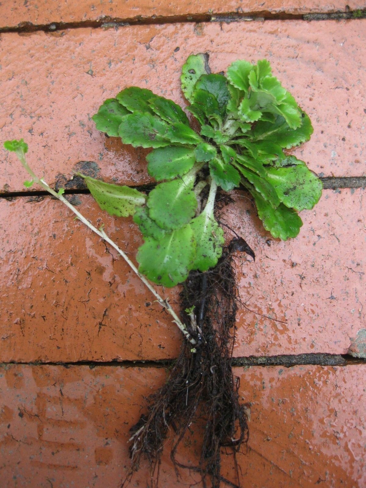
Give the depth of the green leaf at x=114, y=196 relative to the camera. (in metres) 0.251 m from the camera.
Need depth of the leaf stem at x=112, y=244 from the camera. (in metres) 0.257 m or so.
What's the depth to the rosette of leaves (metres)? Around 0.236 m.
Given the surface at x=250, y=86 and the surface at x=334, y=24, return the one farther from the camera. The surface at x=334, y=24, by depth.
Give me the range from the camera to the surface at x=181, y=37. (in metres) It's about 0.280 m away.
From the viewpoint of this shot, is the surface at x=361, y=161 under 0.7 m away? Write 1 for yes and 0 for no. 1
